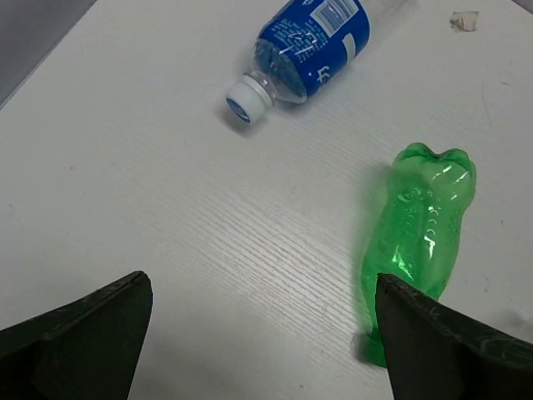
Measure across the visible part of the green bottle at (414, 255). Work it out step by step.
True size ≈ 5.8 cm
Opposite edges: (369, 242), (453, 267)
Apparent size = √((453 − 369)² + (267 − 242)²) = 88 px
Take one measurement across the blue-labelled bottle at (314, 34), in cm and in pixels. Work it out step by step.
True size ≈ 5.9 cm
Opposite edges: (285, 5), (344, 64)
Apparent size = √((344 − 285)² + (64 − 5)²) = 83 px
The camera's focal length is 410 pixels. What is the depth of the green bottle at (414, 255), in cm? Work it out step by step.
Depth = focal length × true size ÷ apparent size = 410 × 5.8 ÷ 88 = 27.0 cm
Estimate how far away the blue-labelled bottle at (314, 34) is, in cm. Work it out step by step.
Depth = focal length × true size ÷ apparent size = 410 × 5.9 ÷ 83 = 29.1 cm
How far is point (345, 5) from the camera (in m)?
0.28
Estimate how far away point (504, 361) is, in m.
0.07
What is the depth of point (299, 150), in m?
0.33
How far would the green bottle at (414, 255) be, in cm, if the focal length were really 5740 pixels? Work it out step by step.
Depth = focal length × true size ÷ apparent size = 5740 × 5.8 ÷ 88 = 378.3 cm
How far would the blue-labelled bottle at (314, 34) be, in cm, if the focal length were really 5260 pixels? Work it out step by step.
Depth = focal length × true size ÷ apparent size = 5260 × 5.9 ÷ 83 = 373.9 cm
